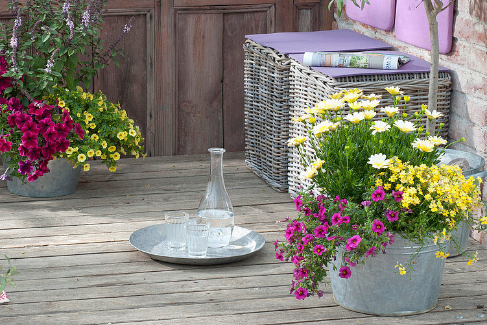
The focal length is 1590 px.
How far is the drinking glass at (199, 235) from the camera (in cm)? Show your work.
Opposite edges: (199, 217), (195, 256)
Physical size ≈ 12.7 cm
Size in pixels = √((199 - 195)² + (256 - 217)²) = 39 px
Depth = focal length · physical size / size in pixels = 1590 · 12.7 / 39 = 517.8 cm
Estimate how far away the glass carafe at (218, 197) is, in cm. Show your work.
Opposite edges: (209, 148), (222, 247)
Physical size ≈ 32.9 cm
Size in pixels = √((222 - 209)² + (247 - 148)²) = 100 px
Depth = focal length · physical size / size in pixels = 1590 · 32.9 / 100 = 523.1 cm
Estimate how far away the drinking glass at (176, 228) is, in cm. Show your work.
Opposite edges: (177, 211), (174, 249)
Physical size ≈ 12.6 cm
Size in pixels = √((177 - 174)² + (249 - 211)²) = 38 px
Depth = focal length · physical size / size in pixels = 1590 · 12.6 / 38 = 527.2 cm
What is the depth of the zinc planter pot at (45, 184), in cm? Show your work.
Opposite edges: (7, 186), (80, 173)
Physical size ≈ 30.8 cm
Size in pixels = √((80 - 7)² + (186 - 173)²) = 74 px
Depth = focal length · physical size / size in pixels = 1590 · 30.8 / 74 = 661.8 cm
